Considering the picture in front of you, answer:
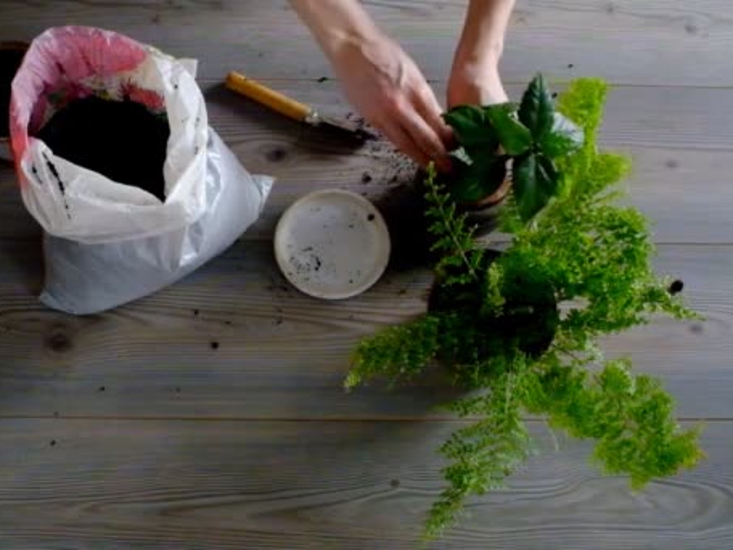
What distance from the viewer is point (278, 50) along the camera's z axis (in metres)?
0.95

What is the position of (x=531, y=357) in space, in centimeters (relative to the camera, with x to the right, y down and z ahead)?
(15, 7, 66)

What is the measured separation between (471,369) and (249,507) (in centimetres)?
35

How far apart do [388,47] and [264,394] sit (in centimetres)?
43

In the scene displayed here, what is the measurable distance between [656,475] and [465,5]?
25.9 inches

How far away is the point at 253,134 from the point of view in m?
0.93

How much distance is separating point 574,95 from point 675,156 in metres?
0.43

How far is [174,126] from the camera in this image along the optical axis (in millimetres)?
722

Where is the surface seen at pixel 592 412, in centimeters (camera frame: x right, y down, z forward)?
(19, 12, 63)

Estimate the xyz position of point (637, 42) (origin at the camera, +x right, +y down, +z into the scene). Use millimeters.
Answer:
(365, -314, 1000)

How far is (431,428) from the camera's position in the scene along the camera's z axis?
88 centimetres

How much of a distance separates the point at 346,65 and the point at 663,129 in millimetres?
472

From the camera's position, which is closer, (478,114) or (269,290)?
(478,114)

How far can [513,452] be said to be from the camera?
2.09ft

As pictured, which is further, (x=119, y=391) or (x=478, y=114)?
(x=119, y=391)

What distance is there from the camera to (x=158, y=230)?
2.42ft

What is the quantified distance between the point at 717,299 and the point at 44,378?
33.2 inches

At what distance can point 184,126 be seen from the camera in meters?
0.72

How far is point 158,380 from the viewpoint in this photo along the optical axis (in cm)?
86

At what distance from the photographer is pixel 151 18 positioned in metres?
0.95
